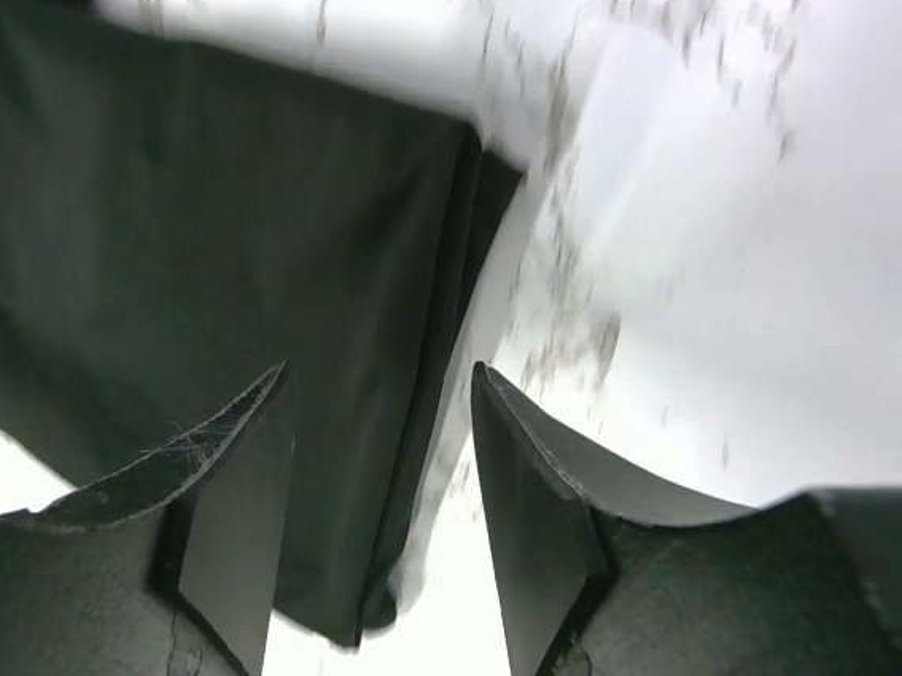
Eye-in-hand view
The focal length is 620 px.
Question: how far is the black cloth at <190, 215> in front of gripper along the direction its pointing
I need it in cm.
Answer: 7

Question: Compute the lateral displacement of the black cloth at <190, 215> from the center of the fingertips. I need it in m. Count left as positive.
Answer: 0.06

